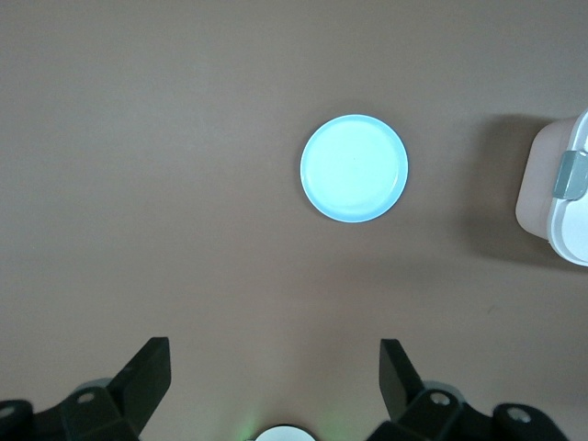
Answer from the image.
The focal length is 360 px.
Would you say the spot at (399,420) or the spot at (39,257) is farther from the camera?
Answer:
The spot at (39,257)
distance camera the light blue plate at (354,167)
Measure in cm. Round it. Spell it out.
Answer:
Sixty-three centimetres
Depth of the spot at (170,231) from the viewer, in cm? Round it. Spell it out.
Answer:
Sixty-six centimetres
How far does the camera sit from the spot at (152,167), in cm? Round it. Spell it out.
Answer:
Sixty-four centimetres
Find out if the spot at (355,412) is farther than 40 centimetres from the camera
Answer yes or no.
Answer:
Yes
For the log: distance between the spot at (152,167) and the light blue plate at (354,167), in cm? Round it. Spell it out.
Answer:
Thirty-six centimetres
